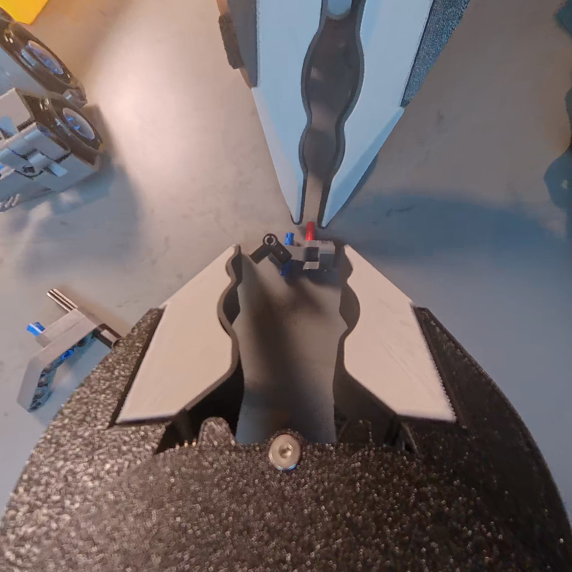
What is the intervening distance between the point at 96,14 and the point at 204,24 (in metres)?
0.075

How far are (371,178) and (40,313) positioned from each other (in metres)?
0.199

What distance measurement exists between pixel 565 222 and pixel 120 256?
0.840 feet

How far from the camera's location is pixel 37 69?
0.454ft

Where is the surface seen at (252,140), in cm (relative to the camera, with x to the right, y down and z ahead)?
(-2.0, -9.0, 16.9)

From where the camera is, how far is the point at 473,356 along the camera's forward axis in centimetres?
14.3

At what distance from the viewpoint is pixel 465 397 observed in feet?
0.216

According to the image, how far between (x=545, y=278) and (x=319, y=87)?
177 mm

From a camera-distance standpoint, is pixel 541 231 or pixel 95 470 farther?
pixel 541 231

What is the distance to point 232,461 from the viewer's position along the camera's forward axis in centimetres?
5.2

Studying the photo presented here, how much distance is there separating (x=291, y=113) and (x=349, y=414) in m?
0.118

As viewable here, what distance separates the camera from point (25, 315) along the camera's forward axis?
0.151m

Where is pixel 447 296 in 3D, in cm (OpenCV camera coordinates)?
(8.9, 0.6, 14.9)

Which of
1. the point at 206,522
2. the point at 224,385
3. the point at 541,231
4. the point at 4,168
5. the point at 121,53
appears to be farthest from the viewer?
the point at 121,53

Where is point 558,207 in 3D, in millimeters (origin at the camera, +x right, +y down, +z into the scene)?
(161, -47, 157)

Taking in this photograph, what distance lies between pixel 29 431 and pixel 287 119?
191 mm

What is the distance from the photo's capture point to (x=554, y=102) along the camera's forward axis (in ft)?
0.557

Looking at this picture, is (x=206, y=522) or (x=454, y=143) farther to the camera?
(x=454, y=143)

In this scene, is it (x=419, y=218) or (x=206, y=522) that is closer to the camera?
(x=206, y=522)

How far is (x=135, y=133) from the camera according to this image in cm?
17.1

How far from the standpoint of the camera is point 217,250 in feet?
0.513

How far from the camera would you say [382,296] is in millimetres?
98

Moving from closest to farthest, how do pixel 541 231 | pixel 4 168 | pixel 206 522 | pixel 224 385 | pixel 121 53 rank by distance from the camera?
1. pixel 206 522
2. pixel 224 385
3. pixel 4 168
4. pixel 541 231
5. pixel 121 53
